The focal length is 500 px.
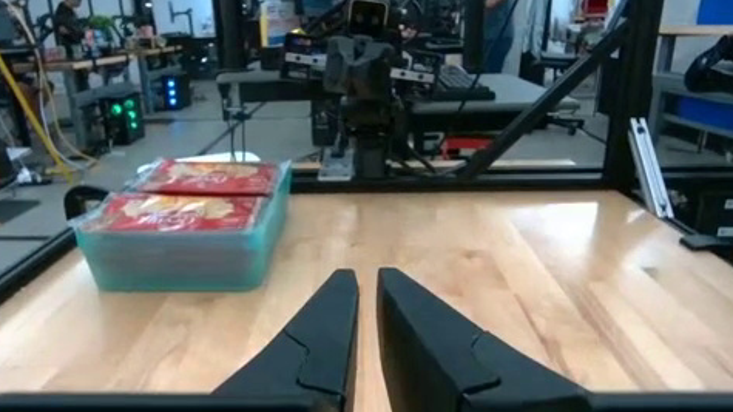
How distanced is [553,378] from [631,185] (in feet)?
2.55

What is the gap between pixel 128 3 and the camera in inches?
172.69

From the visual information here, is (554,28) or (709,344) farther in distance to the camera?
(554,28)

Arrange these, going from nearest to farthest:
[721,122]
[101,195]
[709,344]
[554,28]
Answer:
1. [709,344]
2. [101,195]
3. [721,122]
4. [554,28]

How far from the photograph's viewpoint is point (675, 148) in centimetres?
355.6

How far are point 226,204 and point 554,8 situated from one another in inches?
241.10

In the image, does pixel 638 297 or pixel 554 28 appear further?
pixel 554 28

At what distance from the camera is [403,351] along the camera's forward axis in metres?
0.09

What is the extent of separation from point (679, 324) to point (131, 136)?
14.927 ft

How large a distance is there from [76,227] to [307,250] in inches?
9.38

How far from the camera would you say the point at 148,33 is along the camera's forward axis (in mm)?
4472

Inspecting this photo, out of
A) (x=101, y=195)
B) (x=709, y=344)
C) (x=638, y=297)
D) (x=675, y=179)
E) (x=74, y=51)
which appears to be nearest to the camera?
(x=709, y=344)

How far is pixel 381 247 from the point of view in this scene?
573 mm

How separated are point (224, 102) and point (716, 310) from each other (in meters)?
0.99

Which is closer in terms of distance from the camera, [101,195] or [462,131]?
[101,195]

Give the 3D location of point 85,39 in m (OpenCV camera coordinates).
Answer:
(-2.337, -1.388, 3.966)

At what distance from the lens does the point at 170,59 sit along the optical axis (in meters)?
4.74

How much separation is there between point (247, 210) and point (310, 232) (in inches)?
4.70

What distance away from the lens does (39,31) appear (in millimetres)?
3715

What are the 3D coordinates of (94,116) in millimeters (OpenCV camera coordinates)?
(-2265, -747, 3986)

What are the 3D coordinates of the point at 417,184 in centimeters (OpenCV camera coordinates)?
(7.4, -3.2, 75.1)

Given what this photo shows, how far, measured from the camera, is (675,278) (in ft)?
1.64

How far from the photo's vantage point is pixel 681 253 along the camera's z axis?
1.809ft
